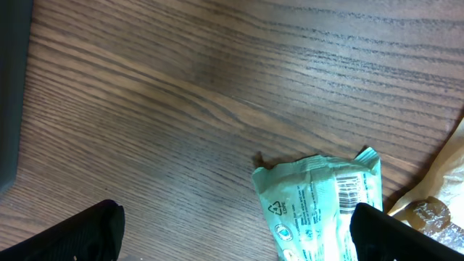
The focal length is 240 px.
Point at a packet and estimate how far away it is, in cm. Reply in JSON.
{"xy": [312, 191], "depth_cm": 15.1}
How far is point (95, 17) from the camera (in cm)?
15.4
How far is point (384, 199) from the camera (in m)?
0.168
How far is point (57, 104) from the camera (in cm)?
17.5
